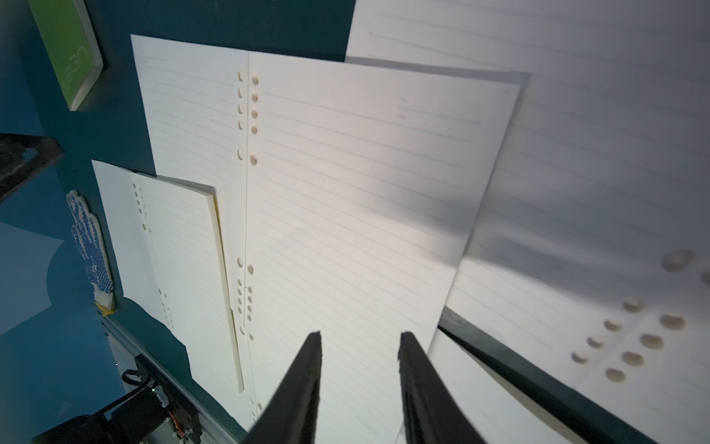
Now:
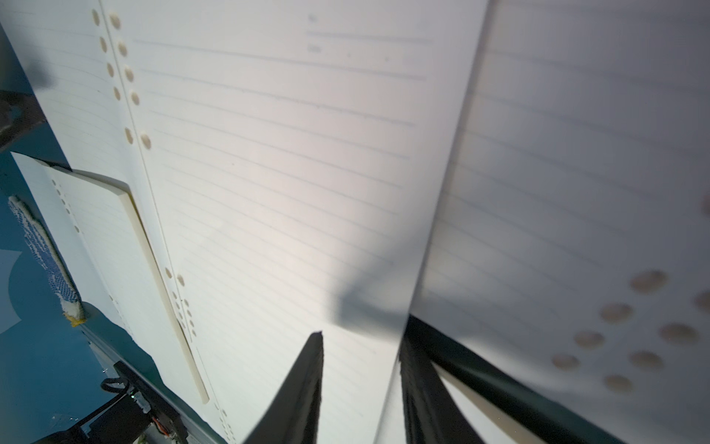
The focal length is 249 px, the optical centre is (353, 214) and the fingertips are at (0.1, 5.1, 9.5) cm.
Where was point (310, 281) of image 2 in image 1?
[373, 270]
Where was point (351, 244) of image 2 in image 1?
[410, 242]
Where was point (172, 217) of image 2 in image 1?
[259, 216]
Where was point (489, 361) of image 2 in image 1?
[515, 351]
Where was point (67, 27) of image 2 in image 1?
[207, 76]
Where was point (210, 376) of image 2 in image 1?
[253, 364]
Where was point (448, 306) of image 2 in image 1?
[478, 304]
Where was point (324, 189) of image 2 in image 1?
[394, 203]
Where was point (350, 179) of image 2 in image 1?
[414, 197]
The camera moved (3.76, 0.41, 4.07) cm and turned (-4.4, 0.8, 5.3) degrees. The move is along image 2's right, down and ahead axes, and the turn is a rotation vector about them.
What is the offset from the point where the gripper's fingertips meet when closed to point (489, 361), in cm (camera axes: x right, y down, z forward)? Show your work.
In image 1: (515, 351)
Lens distortion: small, but non-square pixels can throw off triangulation
Depth by eye ≈ 8.2 cm
Right of the camera ≈ 4.5 cm
Down from the camera ≈ 4.6 cm
Offset = (right, down, depth) − fingertips = (4.5, 4.6, 8.2) − (0.1, 5.1, 9.5) = (4.4, -0.5, -1.3) cm
Between the fingers? maybe
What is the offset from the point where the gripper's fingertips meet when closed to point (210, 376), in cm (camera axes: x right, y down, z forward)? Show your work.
In image 1: (253, 364)
Lens distortion: small
Without the rotation = (253, 364) rotated by (4.4, -0.8, -5.3) degrees = (266, 348)
Shift in x = 266 − 210 = 56 px
Pixels from centre = 266 − 353 = -87 px
Depth = (focal length × move right − pixels from centre × move ahead) ÷ shift = (249 × 3.76 − (-87) × 4.07) ÷ 56 = (936.24 − (-354.09)) ÷ 56 = 1290.33 ÷ 56 = 23.0 cm
Right of the camera ≈ -13.3 cm
Down from the camera ≈ 14.0 cm
Offset = (right, down, depth) − fingertips = (-13.3, 14.0, 23.0) − (0.1, 5.1, 9.5) = (-13.4, 8.9, 13.5) cm
Between the fingers? no
